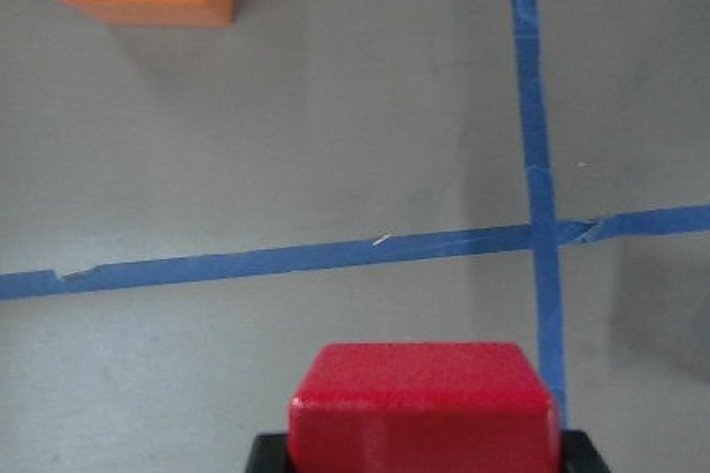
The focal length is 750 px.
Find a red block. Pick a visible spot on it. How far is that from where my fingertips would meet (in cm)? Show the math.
Where the fingertips would meet: at (418, 472), depth ≈ 16.0 cm
Red block: at (427, 444), depth ≈ 14.2 cm
Forward = object depth − fingertip depth = 14.2 − 16.0 = -1.8 cm
Right of the fingertips ≈ 0.0 cm
Down from the fingertips ≈ -1.2 cm
Distance = √(forward² + right² + down²) = √((-1.8)² + 0.0² + (-1.2)²) = 2.2 cm
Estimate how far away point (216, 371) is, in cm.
29.4
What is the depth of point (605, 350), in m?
0.296
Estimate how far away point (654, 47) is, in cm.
28.9
